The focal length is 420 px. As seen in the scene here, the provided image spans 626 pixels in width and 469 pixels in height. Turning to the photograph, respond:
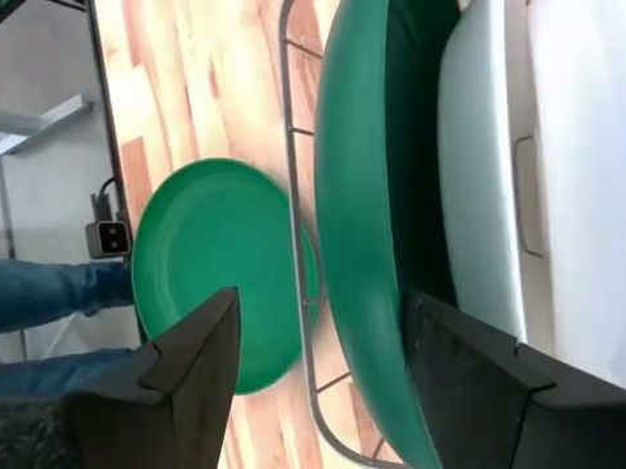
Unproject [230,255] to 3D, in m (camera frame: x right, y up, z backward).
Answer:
(-0.093, -0.024, -0.467)

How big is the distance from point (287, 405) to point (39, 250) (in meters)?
2.03

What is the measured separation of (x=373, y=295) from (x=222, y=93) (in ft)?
1.38

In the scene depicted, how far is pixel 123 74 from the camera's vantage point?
548mm

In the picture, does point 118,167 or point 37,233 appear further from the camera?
point 37,233

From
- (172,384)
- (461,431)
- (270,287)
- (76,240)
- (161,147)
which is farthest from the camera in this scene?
(76,240)

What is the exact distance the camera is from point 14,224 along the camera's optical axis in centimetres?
208.3

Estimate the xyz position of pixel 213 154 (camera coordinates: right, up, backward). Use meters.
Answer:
(-0.117, 0.093, -0.484)

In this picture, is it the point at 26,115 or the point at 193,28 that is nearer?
the point at 193,28

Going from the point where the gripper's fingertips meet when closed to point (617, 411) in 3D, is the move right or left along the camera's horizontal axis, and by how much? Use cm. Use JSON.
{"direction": "right", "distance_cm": 3.1}

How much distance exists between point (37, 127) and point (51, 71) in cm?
28.0

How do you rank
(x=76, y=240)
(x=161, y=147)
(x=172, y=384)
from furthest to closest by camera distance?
(x=76, y=240) → (x=161, y=147) → (x=172, y=384)

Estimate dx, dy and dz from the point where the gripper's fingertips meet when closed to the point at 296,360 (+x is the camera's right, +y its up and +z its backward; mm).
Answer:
(-19, -106, -307)

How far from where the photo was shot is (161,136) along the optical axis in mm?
521

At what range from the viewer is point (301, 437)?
436 millimetres

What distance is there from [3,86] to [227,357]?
275.1 centimetres

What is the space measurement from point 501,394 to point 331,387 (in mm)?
372

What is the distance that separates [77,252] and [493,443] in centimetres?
208.4

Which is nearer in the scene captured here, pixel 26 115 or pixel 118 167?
pixel 118 167

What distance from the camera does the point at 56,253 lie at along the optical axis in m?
1.91

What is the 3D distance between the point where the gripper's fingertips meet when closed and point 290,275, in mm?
323

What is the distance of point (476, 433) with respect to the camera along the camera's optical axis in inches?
2.96

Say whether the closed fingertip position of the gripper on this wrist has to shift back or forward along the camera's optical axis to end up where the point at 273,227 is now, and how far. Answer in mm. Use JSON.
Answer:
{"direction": "forward", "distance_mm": 328}

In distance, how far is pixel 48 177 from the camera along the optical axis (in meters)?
1.94

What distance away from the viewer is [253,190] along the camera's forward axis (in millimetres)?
446

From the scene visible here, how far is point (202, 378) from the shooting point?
73mm

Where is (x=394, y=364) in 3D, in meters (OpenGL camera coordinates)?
(0.021, -0.034, -0.111)
